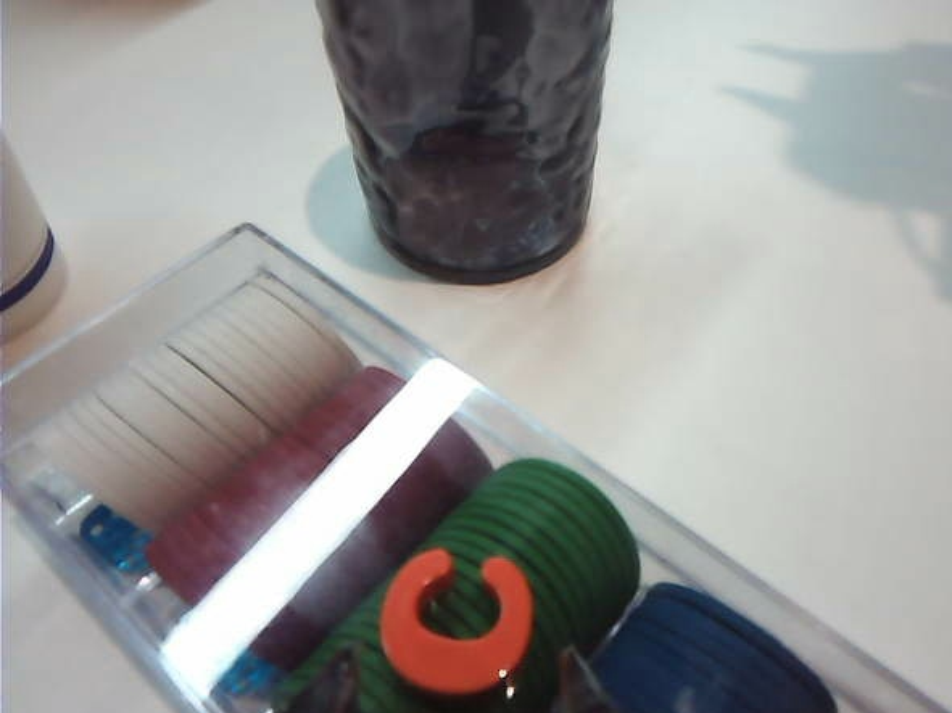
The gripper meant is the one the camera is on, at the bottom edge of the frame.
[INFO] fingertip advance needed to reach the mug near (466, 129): 12.2 cm
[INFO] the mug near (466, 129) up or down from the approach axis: up
